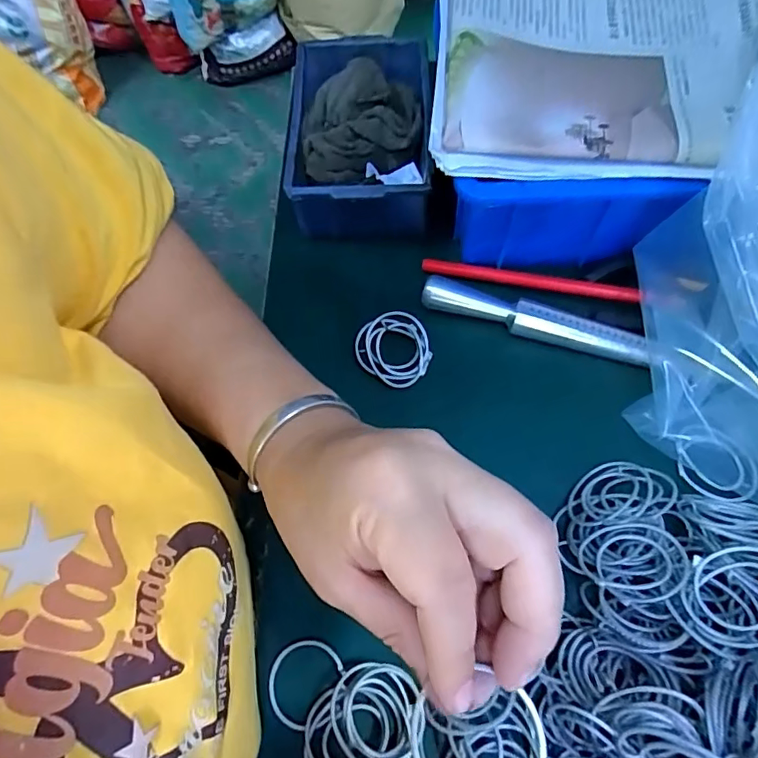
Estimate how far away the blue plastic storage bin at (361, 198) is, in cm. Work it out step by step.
Opposite edges: (356, 37), (356, 238)
True size ≈ 14.3 cm
Apparent size = 238 - 37 = 201 px
Focal length ≈ 520 px
Depth = focal length * true size / apparent size = 520 * 14.3 / 201 = 37.0 cm
